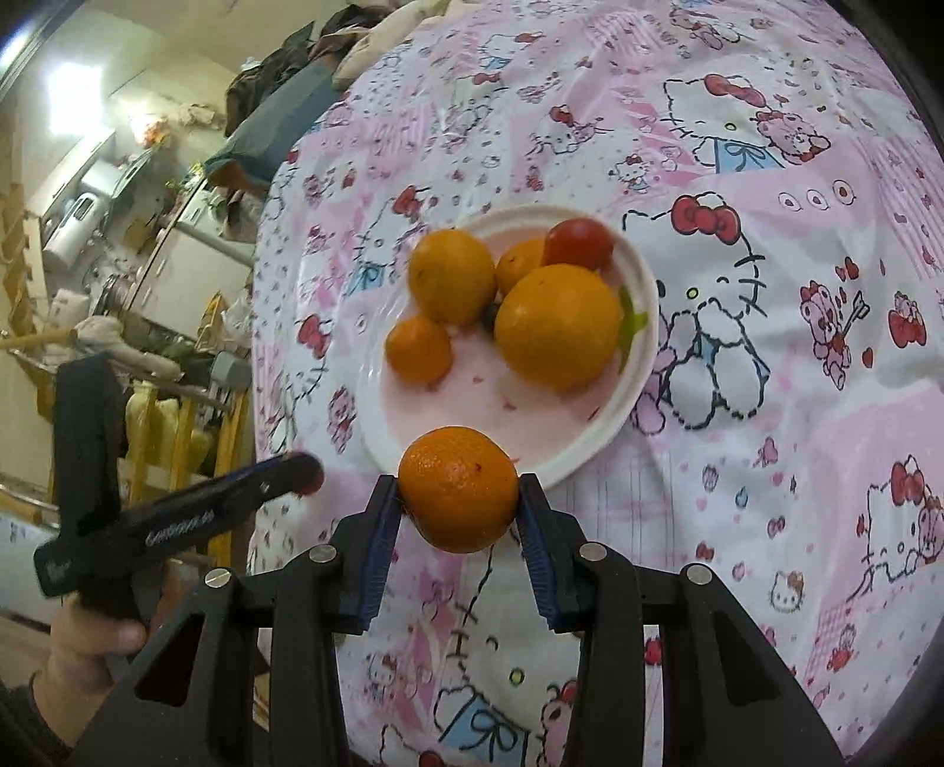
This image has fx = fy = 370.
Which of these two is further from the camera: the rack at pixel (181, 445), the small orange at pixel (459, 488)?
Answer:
The rack.
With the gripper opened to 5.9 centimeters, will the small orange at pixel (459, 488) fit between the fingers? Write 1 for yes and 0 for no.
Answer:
1
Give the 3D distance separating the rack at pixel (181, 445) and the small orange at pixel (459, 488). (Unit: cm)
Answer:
Approximately 167.3 centimeters.
